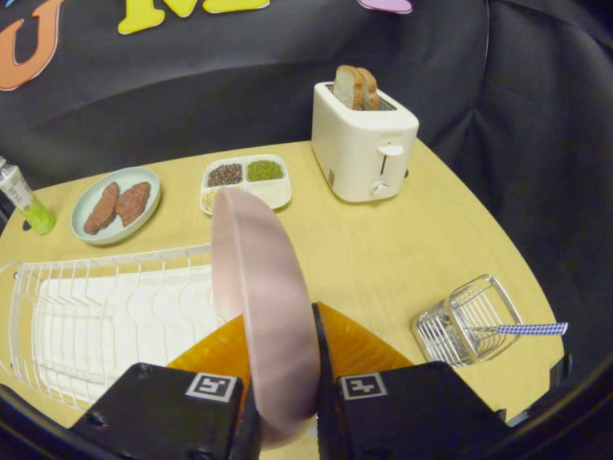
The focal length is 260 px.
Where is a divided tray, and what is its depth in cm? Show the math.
Location: (245, 182)
Edge pixels: (200, 188), (290, 179)
Size in pixels = √((290 - 200)² + (188 - 179)²) = 90 px
Physical size ≈ 17.7 cm
Depth = focal length · physical size / size in pixels = 260 · 17.7 / 90 = 51.1 cm
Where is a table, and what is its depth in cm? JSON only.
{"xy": [380, 256], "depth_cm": 36.2}
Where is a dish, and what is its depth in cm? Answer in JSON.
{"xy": [115, 205], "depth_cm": 43.7}
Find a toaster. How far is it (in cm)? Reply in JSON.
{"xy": [362, 144], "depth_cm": 34.8}
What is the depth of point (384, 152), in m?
0.350
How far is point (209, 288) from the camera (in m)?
0.317
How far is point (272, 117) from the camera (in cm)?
62.8
